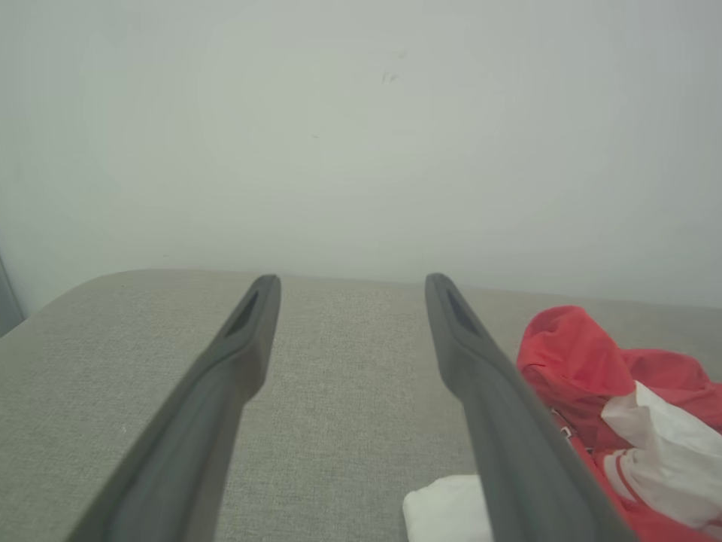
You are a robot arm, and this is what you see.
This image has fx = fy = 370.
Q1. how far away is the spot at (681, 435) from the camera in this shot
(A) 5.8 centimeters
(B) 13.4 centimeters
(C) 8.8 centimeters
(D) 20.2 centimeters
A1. D

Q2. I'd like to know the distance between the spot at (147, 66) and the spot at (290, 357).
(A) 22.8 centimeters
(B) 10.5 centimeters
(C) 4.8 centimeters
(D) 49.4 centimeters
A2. D

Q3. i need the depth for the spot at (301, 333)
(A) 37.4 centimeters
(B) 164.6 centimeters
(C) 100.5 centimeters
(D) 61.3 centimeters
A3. A

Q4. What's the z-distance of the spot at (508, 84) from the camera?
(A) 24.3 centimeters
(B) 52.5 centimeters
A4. B

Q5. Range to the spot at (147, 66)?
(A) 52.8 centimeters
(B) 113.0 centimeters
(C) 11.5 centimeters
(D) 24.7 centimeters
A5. A

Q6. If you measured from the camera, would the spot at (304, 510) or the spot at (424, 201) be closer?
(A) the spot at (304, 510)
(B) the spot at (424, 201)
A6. A

